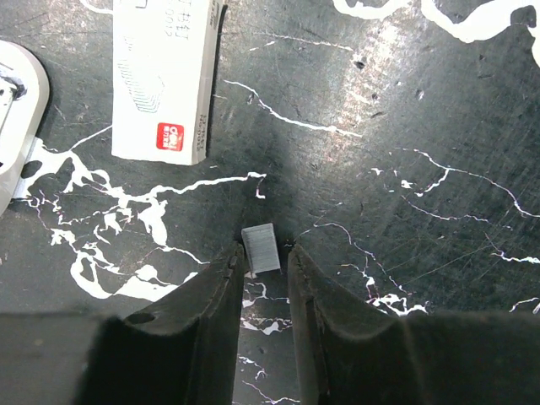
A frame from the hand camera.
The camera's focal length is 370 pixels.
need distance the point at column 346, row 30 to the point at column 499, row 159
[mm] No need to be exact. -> 79 millimetres
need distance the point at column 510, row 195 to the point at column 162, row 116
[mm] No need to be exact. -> 138 millimetres
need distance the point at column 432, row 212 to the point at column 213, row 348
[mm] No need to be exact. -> 108 millimetres
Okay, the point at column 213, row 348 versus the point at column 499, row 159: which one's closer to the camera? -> the point at column 213, row 348
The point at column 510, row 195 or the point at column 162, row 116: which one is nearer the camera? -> the point at column 162, row 116
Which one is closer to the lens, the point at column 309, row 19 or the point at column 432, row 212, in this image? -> the point at column 309, row 19
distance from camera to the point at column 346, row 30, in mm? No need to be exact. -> 127 millimetres
